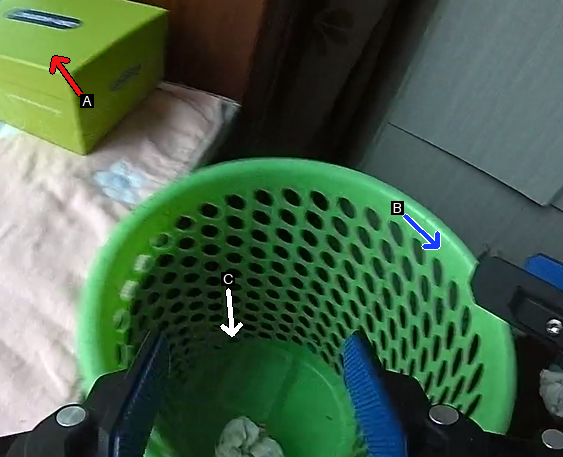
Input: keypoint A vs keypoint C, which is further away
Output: Keypoint C
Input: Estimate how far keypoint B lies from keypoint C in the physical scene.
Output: 23.8 cm
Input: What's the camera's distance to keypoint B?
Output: 29.1 cm
